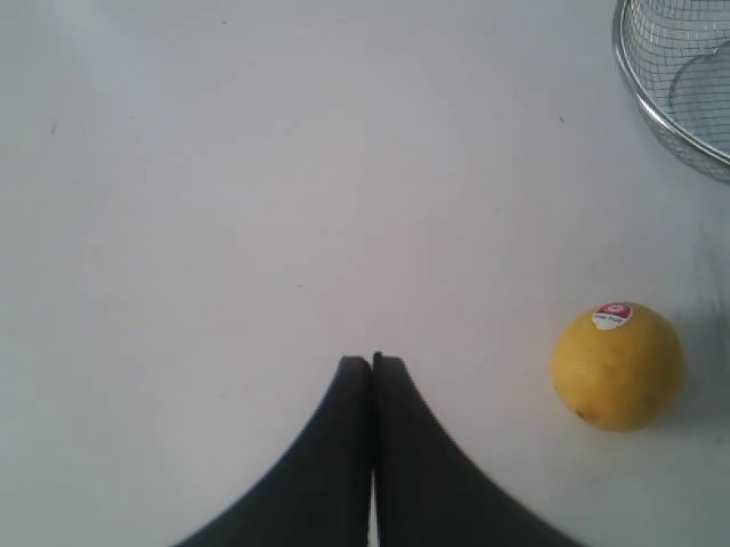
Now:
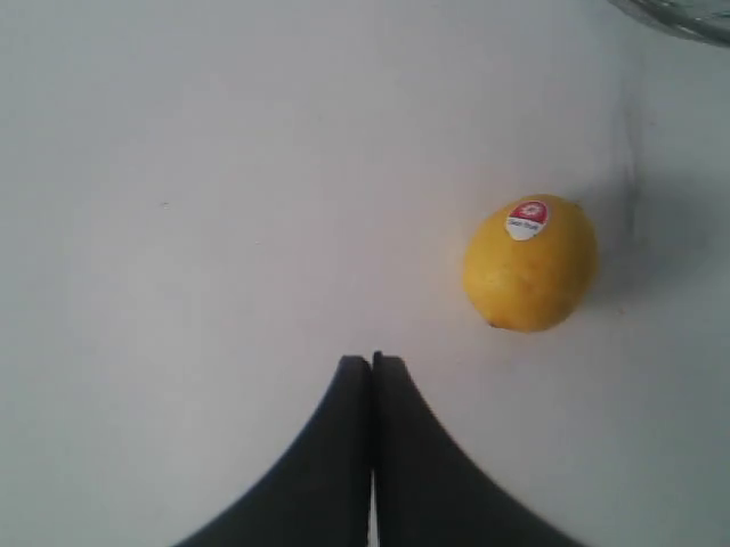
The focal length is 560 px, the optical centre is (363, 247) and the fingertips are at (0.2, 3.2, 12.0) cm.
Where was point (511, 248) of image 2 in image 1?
[595, 336]
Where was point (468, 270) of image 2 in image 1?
[555, 359]
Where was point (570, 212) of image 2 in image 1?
[654, 317]
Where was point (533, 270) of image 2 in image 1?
[616, 355]
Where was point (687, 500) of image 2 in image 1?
out of view
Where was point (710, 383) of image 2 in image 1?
out of view
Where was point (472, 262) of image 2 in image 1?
[559, 352]
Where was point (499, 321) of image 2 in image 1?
[584, 409]
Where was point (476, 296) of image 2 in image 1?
[562, 385]
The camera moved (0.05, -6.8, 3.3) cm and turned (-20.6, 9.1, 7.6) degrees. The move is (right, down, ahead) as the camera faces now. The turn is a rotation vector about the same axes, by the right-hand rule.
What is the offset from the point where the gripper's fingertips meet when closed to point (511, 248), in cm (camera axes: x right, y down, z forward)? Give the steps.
Match in image 1: (595, 336)
Lens distortion: small
With the camera's turn undone = (595, 336) rotated by (20.6, -9.1, -7.6) degrees = (495, 108)
Disparity in y = 108 − 248 = -140 px
Pixels from centre = 108 − 247 = -139 px
Depth = (focal length × move down − pixels from centre × move ahead) / disparity = (560 × (-6.8) − (-139) × 3.3) / (-140) = (-3808 − (-458.7)) / (-140) = -3349.3 / (-140) = 23.9 cm
Right of the camera = (x − centre x) × depth / focal length = (511 − 363) × 23.9 / 560 = 6.3 cm
Down from the camera = (y − centre y) × depth / focal length = (248 − 247) × 23.9 / 560 = 0.0 cm
Offset = (right, down, depth) − fingertips = (6.3, 0.0, 23.9) − (0.2, 3.2, 12.0) = (6.1, -3.2, 11.9) cm
Between the fingers? no
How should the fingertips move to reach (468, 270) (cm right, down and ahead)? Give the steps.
Match in image 1: (555, 359)
Lens distortion: small
With the camera's turn undone = (555, 359) rotated by (20.6, -9.1, -7.6) degrees = (459, 135)
Disparity in y = 135 − 270 = -135 px
Pixels from centre = 135 − 247 = -112 px
Depth = (focal length × move down − pixels from centre × move ahead) / disparity = (560 × (-6.8) − (-112) × 3.3) / (-135) = (-3808 − (-369.6)) / (-135) = -3438.4 / (-135) = 25.5 cm
Right of the camera = (x − centre x) × depth / focal length = (468 − 363) × 25.5 / 560 = 4.8 cm
Down from the camera = (y − centre y) × depth / focal length = (270 − 247) × 25.5 / 560 = 1.0 cm
Offset = (right, down, depth) − fingertips = (4.8, 1.0, 25.5) − (0.2, 3.2, 12.0) = (4.6, -2.2, 13.5) cm
Between the fingers? no
